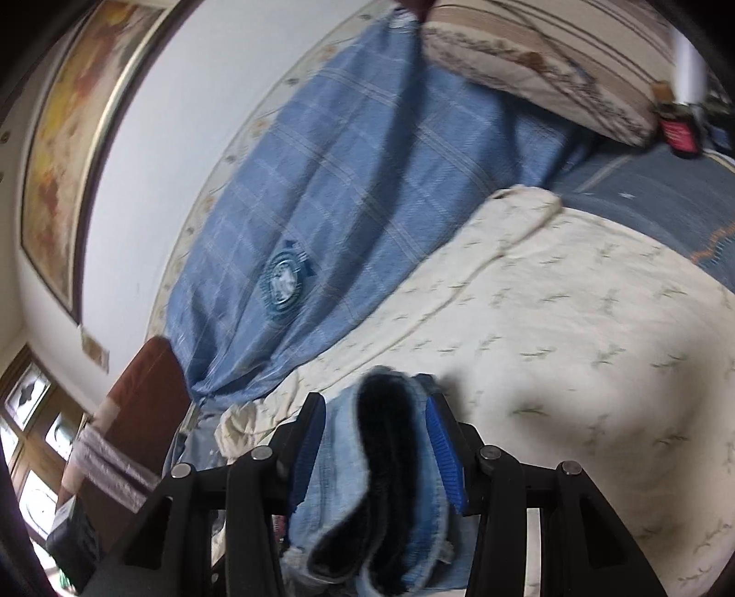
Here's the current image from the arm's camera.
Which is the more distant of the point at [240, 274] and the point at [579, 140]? That's the point at [240, 274].
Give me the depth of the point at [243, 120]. It's roughly 61.2 cm from the lens.
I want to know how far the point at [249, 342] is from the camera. Roughly 59.3 cm.
